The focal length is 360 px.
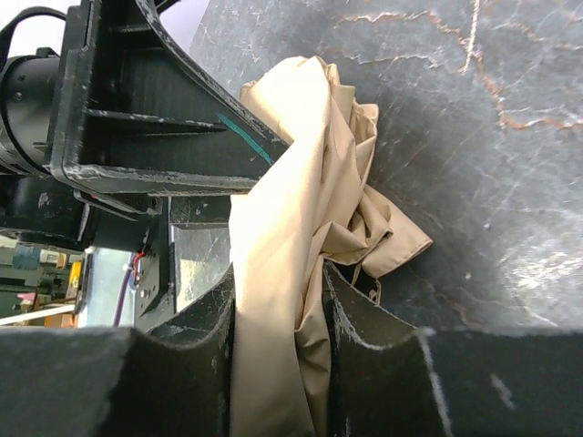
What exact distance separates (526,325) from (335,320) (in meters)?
0.05

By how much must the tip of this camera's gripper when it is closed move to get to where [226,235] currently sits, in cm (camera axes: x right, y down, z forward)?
(-4.6, -0.6, 12.1)

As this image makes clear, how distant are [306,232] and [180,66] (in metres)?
0.09

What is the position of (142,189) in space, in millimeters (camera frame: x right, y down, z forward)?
(-55, -11, 132)

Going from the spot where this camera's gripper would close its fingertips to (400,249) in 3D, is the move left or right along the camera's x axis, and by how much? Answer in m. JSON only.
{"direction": "right", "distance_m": 0.043}

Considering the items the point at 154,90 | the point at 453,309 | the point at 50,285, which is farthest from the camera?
the point at 50,285

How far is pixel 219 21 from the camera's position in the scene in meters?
0.40

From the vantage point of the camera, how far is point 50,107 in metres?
0.15

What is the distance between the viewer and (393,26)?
16.8 cm

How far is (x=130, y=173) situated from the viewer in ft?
0.40

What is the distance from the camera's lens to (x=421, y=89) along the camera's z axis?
0.15m

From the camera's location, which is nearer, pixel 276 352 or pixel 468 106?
pixel 276 352

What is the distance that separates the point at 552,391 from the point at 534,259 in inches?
3.29

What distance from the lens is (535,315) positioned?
0.10 metres

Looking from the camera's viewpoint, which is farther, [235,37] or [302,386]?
[235,37]

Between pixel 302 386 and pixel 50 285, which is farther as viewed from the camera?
pixel 50 285

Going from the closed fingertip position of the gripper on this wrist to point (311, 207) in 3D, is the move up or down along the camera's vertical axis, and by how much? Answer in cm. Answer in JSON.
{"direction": "up", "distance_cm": 2.2}

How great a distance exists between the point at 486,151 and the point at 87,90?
5.47 inches

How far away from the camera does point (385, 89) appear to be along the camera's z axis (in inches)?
6.45

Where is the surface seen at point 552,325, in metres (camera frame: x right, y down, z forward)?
(0.071, 0.028, 0.095)

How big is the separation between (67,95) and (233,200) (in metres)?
0.07

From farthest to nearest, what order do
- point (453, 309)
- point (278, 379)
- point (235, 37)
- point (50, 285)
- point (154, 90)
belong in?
point (50, 285), point (235, 37), point (154, 90), point (453, 309), point (278, 379)

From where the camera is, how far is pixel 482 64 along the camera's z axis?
4.99 inches

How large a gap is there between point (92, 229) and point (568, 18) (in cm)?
38.9

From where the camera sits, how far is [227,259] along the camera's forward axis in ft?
0.85

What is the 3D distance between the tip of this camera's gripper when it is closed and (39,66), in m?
0.14

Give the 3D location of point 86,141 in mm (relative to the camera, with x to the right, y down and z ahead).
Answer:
(-71, -27, 123)
